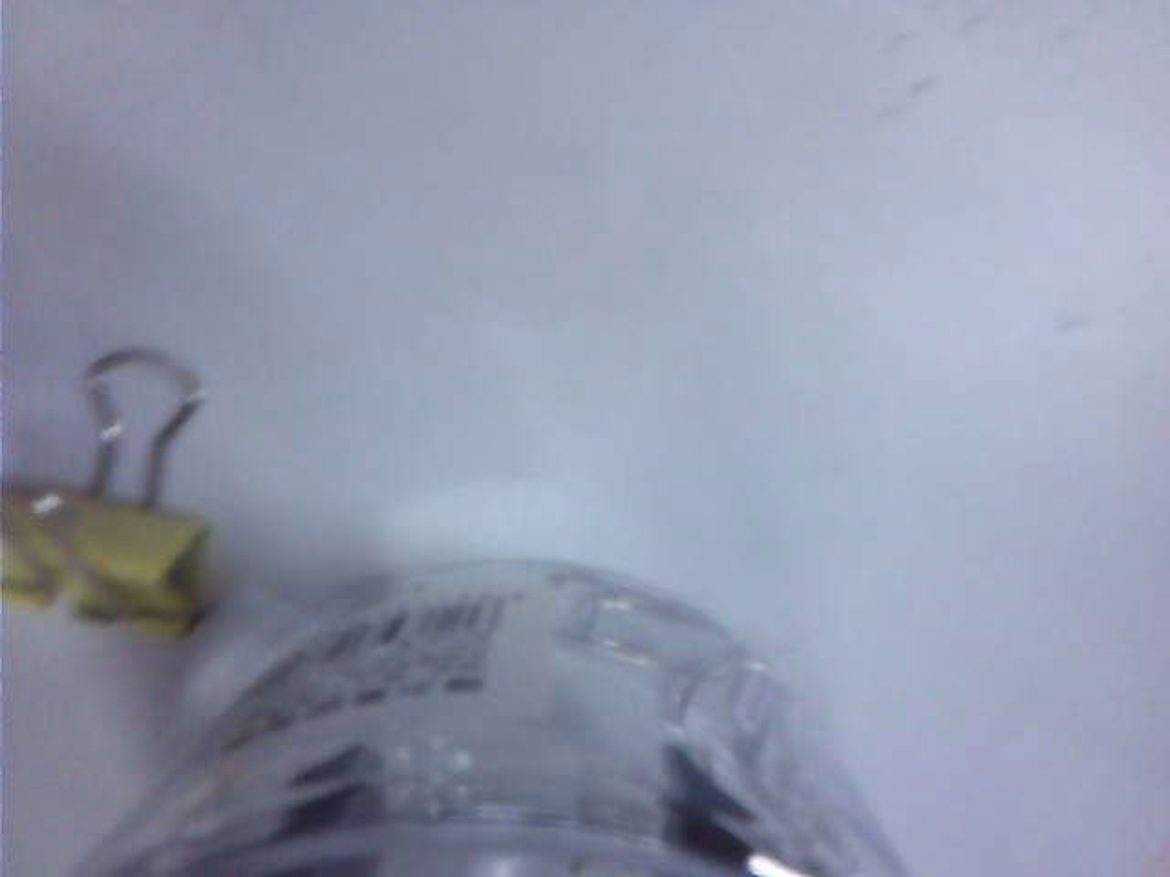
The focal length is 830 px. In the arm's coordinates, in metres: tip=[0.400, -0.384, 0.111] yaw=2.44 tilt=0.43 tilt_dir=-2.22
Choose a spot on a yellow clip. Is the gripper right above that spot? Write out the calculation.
Yellow clip: at (123, 561)
Where the gripper would land: (539, 695)
Gap right in the picture ~ -0.052 m
Gap up in the picture ~ 0.019 m
Picture right, in the arm's axes = (cos(yaw), sin(yaw)) = (cos(2.44), sin(2.44)) = (-0.764, 0.645)
Picture up, in the arm's axes = (-sin(yaw), cos(yaw)) = (-0.645, -0.764)
Move = gap right * picture right + gap up * picture up = -0.052 * (-0.764, 0.645) + 0.019 * (-0.645, -0.764) = (0.027, -0.048) m
New position = tip + move = (0.400, -0.384) + (0.027, -0.048) = (0.427, -0.432) m
Length of the move = sqrt(0.027**2 + (-0.048)**2) = 0.055 m
Lined up (within 0.02 m)? 0.055 >= 0.02, so no
